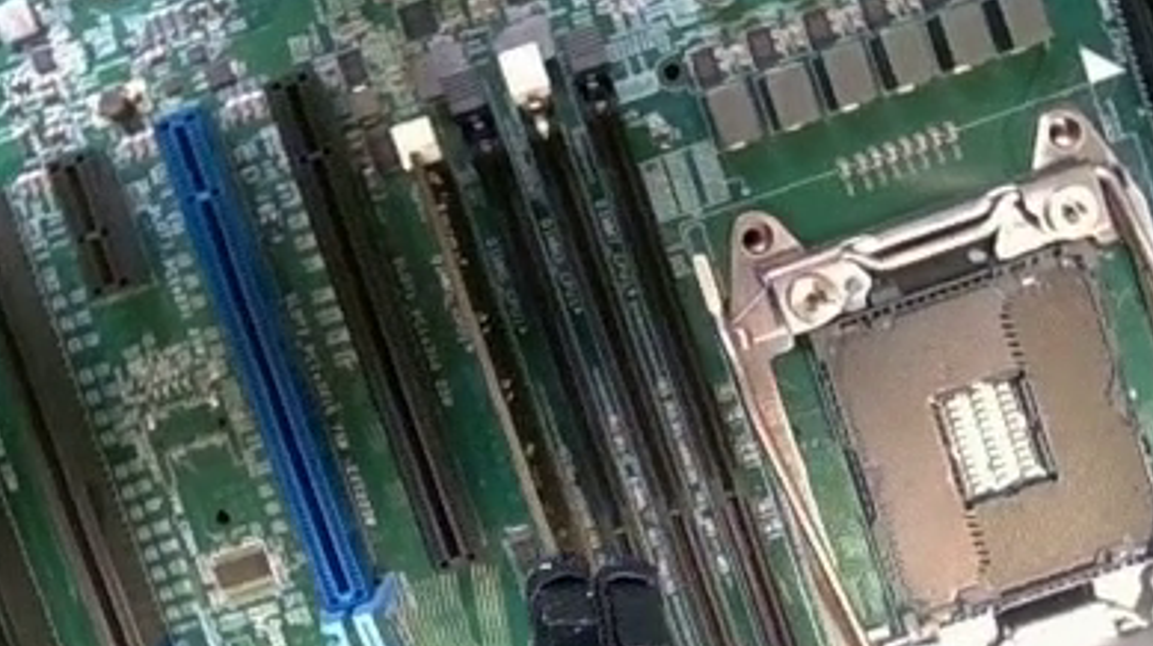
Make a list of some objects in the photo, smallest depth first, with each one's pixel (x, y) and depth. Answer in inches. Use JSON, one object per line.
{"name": "black RAM slot", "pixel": [99, 220], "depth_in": 7.8}
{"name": "black PCIe slot", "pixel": [336, 200], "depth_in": 7.9}
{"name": "blue PCIe slot", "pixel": [232, 262], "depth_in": 7.9}

